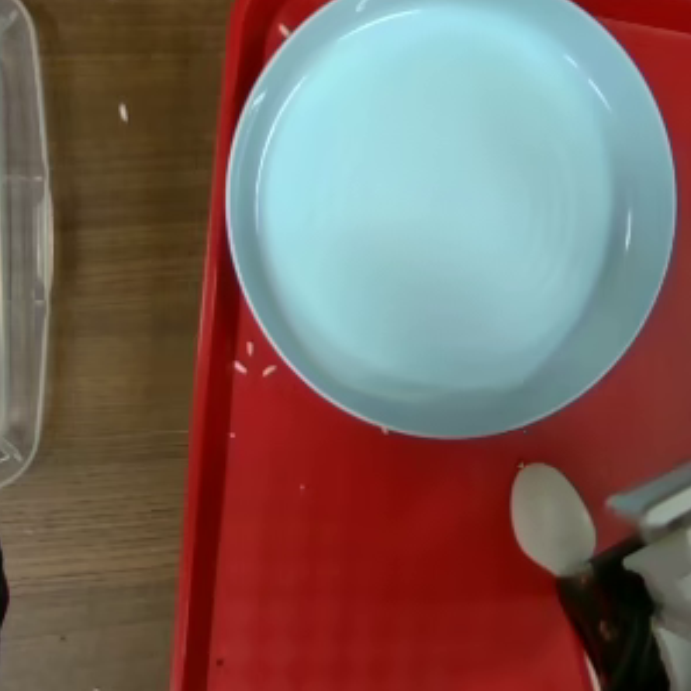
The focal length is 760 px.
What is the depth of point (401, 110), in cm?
30.6
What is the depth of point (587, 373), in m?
0.319
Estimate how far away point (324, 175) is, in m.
0.304
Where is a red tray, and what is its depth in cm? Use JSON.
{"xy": [366, 601], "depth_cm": 32.3}
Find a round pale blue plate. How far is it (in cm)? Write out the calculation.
Location: (450, 198)
Endpoints: (229, 201), (673, 201)
Size in pixels = 673 - 229 = 444 px
Real size ≈ 18.8 cm
Distance = focal length * real size / size in pixels = 760 * 18.8 / 444 = 32.2 cm
